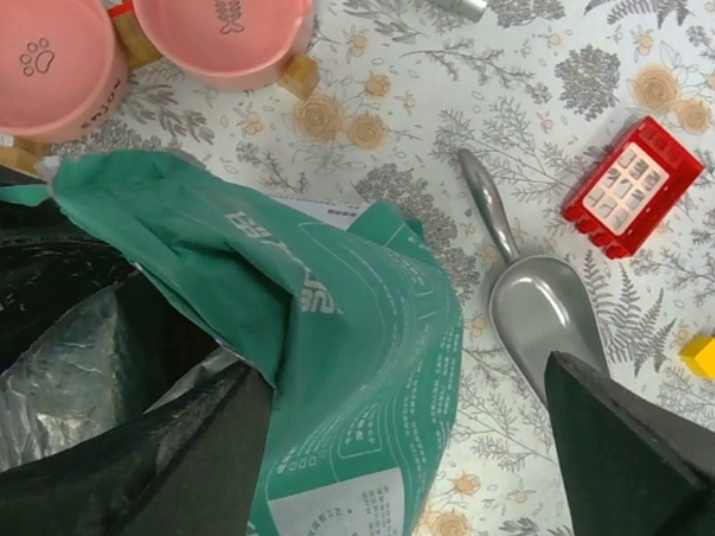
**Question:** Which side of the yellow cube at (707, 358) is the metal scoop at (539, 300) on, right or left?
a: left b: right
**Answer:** a

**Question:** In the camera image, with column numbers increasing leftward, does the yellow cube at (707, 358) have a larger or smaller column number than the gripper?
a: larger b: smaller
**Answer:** b

